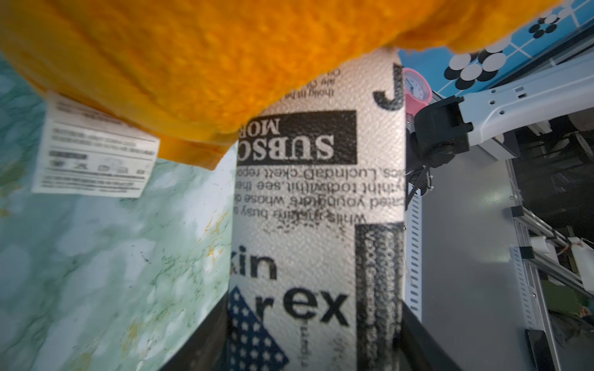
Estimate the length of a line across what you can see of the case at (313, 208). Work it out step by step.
Physical span ≈ 5.6 cm
Endpoints: (234, 206), (404, 212)
Span in the image = √((404 - 234)² + (212 - 206)²) = 170 px
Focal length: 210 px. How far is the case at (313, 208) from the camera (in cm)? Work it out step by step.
Depth = focal length × physical span / span in the image = 210 × 5.6 / 170 = 6.9 cm
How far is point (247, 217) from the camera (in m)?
0.07
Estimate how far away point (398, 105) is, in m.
0.07
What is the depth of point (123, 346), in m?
0.19
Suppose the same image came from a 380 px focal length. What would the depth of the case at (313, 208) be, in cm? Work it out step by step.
Depth = focal length × physical span / span in the image = 380 × 5.6 / 170 = 12.5 cm
